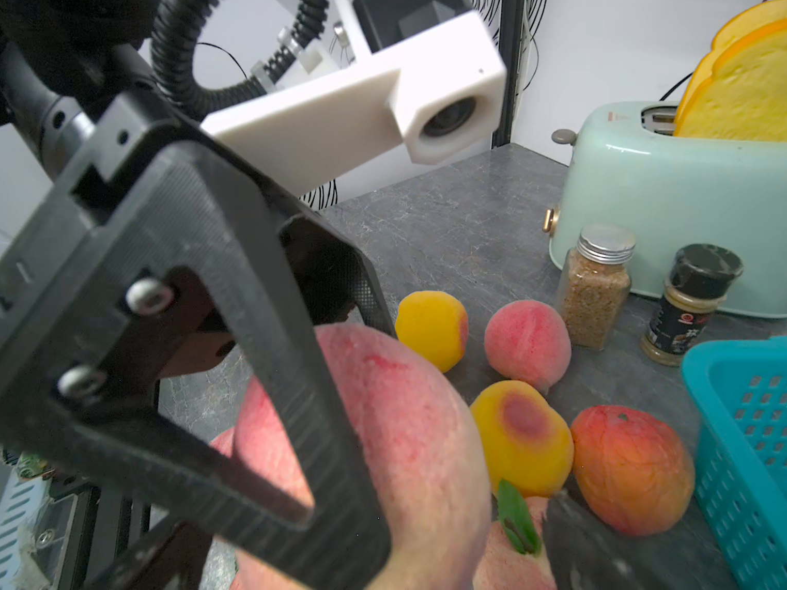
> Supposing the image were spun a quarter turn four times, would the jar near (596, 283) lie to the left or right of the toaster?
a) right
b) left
b
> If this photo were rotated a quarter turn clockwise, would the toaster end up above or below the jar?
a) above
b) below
b
